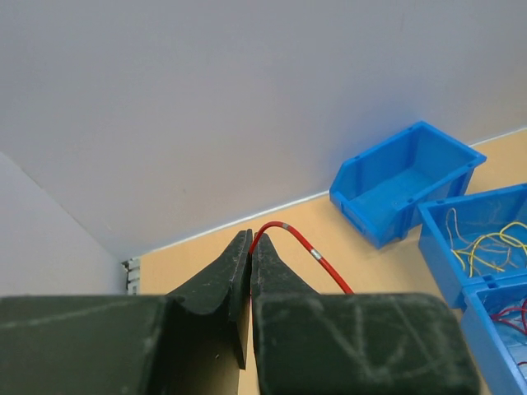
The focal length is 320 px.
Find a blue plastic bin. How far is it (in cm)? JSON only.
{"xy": [420, 164], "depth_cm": 69.6}
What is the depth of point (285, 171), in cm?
65.6
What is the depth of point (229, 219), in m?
0.712
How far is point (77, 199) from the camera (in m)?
0.575
